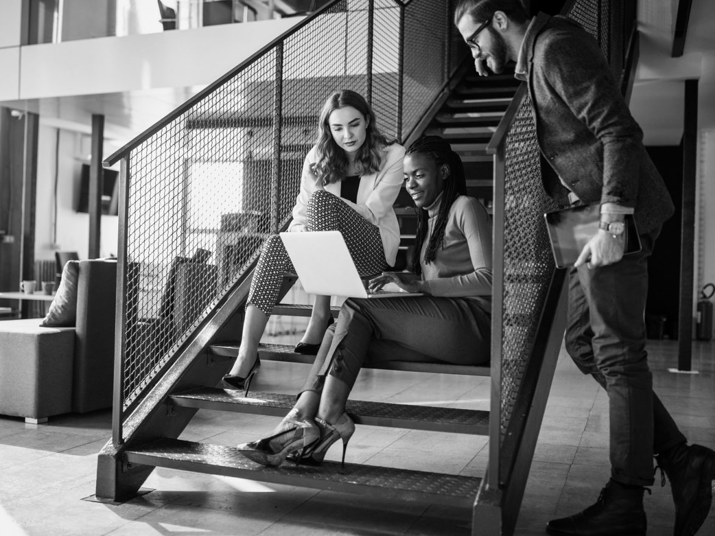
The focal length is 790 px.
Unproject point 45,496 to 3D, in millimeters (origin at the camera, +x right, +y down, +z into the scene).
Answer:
(-1057, 775, 2626)

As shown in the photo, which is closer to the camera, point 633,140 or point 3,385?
point 633,140

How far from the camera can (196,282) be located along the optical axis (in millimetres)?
3170

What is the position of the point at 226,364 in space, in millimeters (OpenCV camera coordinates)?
(-511, 379, 3060)

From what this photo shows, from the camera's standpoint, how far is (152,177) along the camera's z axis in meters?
2.78

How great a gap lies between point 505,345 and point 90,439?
220 cm

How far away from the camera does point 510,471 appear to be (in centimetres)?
218

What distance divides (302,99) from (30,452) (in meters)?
2.04

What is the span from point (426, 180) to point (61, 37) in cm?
704

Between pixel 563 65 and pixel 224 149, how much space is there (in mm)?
1551

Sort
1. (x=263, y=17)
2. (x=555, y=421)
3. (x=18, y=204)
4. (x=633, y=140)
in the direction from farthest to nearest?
(x=18, y=204), (x=263, y=17), (x=555, y=421), (x=633, y=140)

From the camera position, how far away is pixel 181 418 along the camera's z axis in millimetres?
2836

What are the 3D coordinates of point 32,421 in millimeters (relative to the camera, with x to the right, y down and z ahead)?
(-1662, 787, 3964)

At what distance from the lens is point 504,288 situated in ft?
7.02

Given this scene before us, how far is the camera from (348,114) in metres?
2.97

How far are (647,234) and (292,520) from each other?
1364mm

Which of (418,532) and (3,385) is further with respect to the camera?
(3,385)

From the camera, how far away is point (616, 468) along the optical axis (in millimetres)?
2282

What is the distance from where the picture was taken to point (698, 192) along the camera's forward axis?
10986mm

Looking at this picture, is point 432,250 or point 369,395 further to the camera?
point 369,395

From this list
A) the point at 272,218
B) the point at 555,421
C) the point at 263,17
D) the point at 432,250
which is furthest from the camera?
the point at 263,17

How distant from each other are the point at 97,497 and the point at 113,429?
0.79ft

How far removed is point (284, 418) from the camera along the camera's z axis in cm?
240
